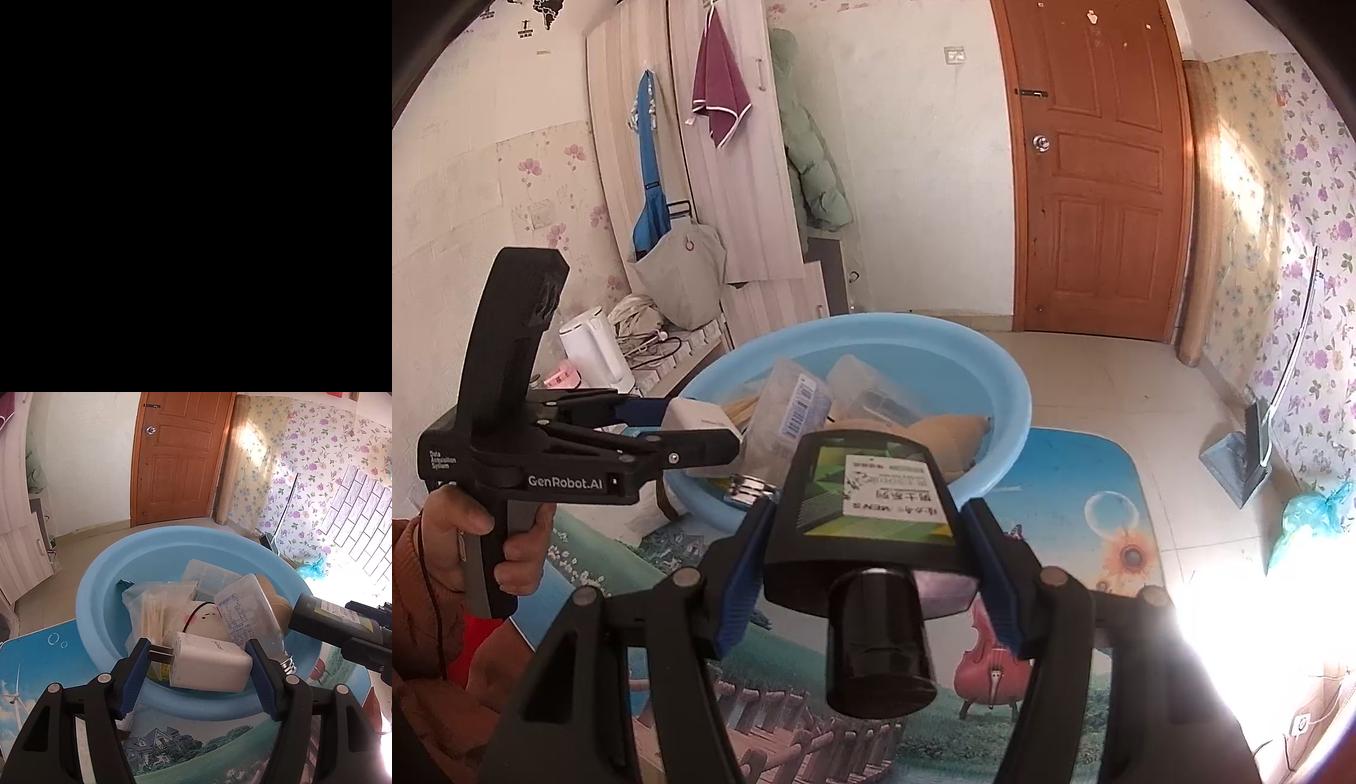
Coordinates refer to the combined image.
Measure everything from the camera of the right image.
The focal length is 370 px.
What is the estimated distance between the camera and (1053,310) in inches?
60.58

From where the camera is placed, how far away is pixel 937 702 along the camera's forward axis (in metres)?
0.152

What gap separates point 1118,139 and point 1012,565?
176.6 centimetres

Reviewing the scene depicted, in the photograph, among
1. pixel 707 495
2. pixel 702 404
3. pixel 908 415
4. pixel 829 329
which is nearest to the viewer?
pixel 707 495

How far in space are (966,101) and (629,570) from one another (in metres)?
1.704

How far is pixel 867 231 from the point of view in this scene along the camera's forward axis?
5.054 ft

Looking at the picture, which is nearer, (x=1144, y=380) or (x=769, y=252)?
(x=769, y=252)

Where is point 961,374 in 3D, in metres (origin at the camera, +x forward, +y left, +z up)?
(0.294, -0.075, 0.026)

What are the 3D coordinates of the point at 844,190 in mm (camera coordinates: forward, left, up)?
(1302, 95, 862)

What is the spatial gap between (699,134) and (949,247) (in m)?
1.127

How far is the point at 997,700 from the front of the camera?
0.482 ft

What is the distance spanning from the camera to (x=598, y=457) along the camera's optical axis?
0.383ft

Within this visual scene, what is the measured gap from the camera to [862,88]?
1117mm

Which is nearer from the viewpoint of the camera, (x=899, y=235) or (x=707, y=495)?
(x=707, y=495)

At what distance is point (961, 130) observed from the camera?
3.824 feet

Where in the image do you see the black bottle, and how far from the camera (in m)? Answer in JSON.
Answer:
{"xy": [867, 512], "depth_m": 0.101}

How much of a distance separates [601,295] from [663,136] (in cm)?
59.1

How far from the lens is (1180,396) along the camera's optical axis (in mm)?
1115
